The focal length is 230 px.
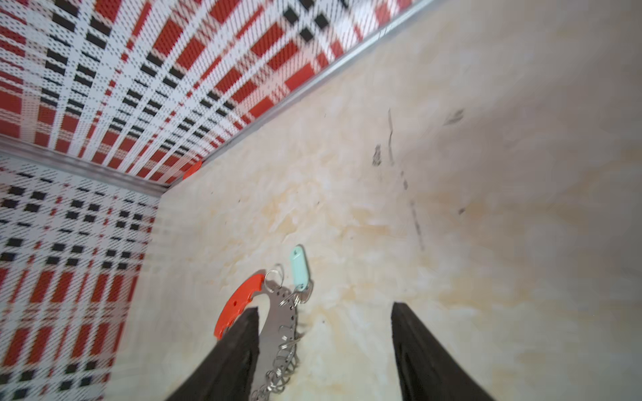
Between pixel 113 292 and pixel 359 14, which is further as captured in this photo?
pixel 113 292

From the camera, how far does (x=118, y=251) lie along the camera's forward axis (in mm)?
658

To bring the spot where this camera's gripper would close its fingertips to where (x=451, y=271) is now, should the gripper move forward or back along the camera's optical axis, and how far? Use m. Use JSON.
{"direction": "forward", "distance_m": 0.076}

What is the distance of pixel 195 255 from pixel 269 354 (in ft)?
0.91

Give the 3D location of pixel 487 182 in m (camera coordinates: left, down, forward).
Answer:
(-0.124, -0.009, 0.172)

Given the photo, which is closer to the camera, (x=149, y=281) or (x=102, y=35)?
(x=102, y=35)

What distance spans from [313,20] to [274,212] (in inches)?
10.78

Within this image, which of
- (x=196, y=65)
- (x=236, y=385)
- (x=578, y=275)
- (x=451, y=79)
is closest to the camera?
(x=236, y=385)

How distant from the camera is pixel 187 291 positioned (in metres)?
0.42

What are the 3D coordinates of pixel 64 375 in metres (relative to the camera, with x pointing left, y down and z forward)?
(0.619, 0.399, 0.534)

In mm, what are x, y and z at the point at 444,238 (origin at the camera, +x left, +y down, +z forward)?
(-96, 31, 179)

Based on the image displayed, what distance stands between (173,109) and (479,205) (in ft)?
1.88

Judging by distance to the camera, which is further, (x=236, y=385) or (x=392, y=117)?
(x=392, y=117)

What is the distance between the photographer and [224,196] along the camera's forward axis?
1.438ft

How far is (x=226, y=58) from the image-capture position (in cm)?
38.5

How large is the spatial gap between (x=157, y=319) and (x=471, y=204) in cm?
59.9

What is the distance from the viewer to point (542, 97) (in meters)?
0.17

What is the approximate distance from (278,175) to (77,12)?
34.9 centimetres

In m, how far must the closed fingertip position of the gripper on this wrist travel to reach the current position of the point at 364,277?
0.13

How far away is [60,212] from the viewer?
0.59 meters

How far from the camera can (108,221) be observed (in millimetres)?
656

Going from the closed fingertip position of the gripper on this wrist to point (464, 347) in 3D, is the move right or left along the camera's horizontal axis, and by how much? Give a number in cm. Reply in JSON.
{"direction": "right", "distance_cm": 9.6}

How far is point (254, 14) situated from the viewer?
0.33 meters

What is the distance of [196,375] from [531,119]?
0.24 meters

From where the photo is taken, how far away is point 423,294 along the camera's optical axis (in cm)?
17.7

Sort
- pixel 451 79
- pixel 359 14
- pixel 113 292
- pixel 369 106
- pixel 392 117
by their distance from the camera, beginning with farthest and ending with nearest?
pixel 113 292
pixel 359 14
pixel 369 106
pixel 392 117
pixel 451 79

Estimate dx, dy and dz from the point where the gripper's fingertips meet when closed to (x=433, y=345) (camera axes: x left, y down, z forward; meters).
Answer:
(-0.035, -0.007, -0.024)
